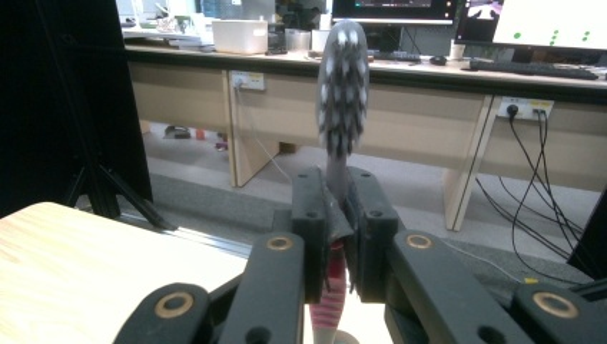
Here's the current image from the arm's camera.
The depth at the surface at x=156, y=30 is 6 feet.
The picture puts the surface at x=415, y=191 at a depth of 6 feet.
The surface at x=254, y=151 lies at roughly 6 feet from the camera.
From where the picture was taken, the surface at x=490, y=42 is about 5 feet away.
Relative to the camera, the surface at x=161, y=195 sits at a depth of 6 feet.
The surface at x=168, y=56 sits 3 feet from the camera.
